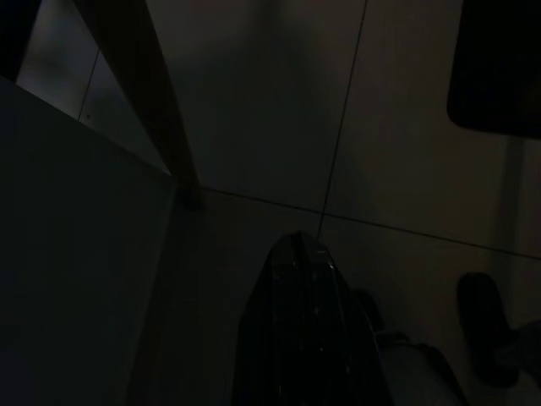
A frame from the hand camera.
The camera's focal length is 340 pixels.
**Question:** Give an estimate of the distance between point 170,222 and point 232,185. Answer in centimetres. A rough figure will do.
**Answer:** 14cm

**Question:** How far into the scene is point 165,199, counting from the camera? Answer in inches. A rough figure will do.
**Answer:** 24in

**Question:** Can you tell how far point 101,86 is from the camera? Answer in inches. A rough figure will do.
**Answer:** 29in

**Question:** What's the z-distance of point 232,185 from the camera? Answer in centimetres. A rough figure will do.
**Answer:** 68cm

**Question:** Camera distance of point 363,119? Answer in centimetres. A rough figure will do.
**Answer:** 67cm

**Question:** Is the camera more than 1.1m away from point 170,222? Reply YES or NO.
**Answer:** NO

